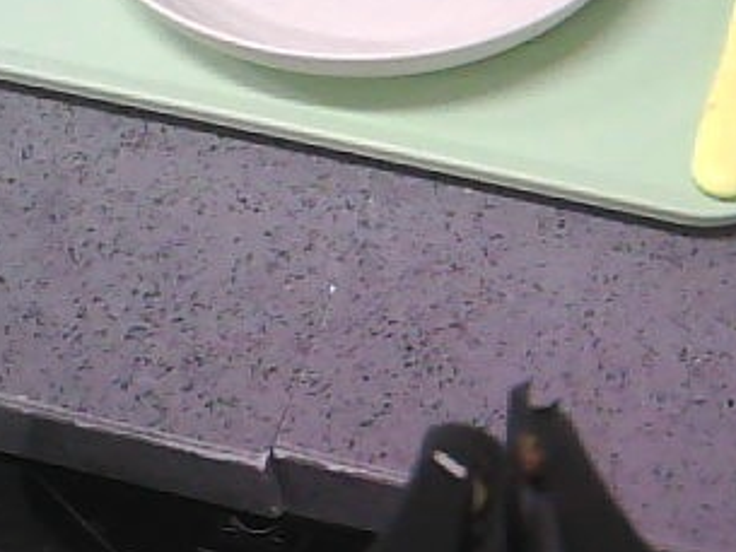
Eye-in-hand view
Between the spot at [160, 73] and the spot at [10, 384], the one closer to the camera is the spot at [10, 384].
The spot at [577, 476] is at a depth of 0.10 m.
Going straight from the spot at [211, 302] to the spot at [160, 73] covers 0.10 m.
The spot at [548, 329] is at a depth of 0.37 m.
